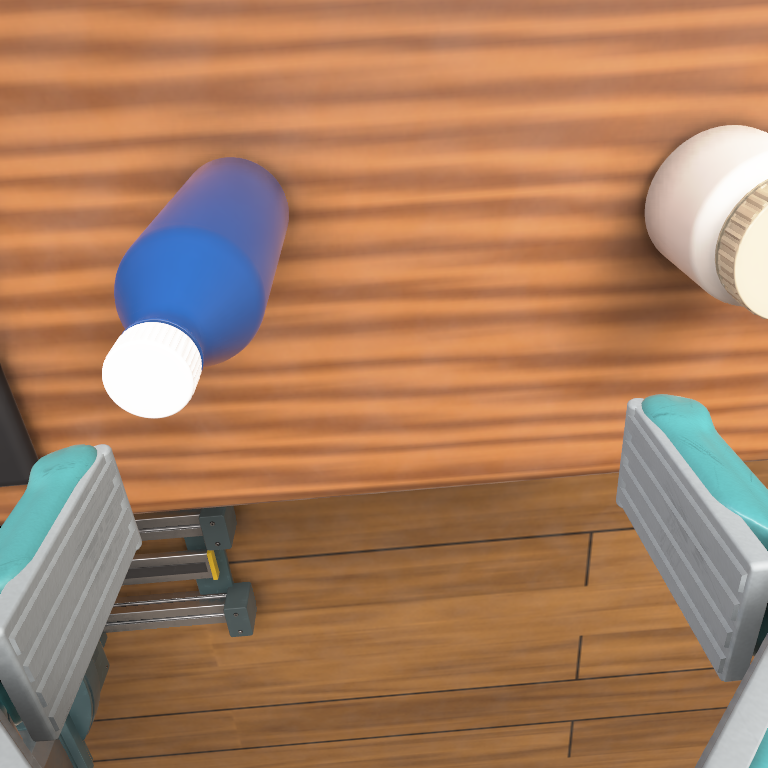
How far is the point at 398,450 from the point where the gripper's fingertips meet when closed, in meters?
0.397

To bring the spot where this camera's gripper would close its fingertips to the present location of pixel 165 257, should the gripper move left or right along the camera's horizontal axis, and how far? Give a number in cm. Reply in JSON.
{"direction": "left", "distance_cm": 8.7}

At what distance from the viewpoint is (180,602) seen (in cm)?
118.7

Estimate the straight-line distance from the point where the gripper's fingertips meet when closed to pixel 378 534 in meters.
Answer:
1.056

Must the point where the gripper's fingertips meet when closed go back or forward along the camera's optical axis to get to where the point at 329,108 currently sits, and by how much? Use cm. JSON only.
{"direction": "forward", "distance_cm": 27.1}

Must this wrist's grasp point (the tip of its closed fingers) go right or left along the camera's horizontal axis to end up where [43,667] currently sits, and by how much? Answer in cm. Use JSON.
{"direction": "left", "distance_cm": 4.8}

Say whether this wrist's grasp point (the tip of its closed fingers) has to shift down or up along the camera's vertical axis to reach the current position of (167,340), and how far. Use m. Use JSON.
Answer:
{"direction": "up", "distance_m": 0.032}

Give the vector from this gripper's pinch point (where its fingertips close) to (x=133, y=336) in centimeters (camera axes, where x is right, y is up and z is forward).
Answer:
(-8.5, 3.3, 10.3)

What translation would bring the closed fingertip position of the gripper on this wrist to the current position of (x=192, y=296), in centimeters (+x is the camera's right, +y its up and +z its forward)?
(-7.4, 5.1, 13.6)

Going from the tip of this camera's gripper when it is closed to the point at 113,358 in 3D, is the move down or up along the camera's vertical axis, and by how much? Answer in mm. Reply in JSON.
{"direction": "up", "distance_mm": 26}

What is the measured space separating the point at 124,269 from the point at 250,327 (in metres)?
0.057

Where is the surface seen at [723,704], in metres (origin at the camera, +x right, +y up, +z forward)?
(0.706, -0.666, 1.434)

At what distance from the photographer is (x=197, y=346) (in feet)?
0.842

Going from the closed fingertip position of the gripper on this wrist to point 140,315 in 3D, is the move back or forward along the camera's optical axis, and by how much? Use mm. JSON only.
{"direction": "forward", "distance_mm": 132}

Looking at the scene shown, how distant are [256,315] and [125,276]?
0.184ft

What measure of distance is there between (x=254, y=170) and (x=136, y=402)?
0.203 m

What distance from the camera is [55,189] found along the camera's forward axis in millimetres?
423

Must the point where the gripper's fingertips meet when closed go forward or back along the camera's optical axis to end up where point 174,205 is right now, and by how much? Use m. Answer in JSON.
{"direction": "forward", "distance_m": 0.193}

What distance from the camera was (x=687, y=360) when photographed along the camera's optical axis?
1.646ft

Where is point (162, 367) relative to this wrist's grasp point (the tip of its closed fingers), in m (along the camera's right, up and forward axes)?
(-0.075, 0.023, 0.105)
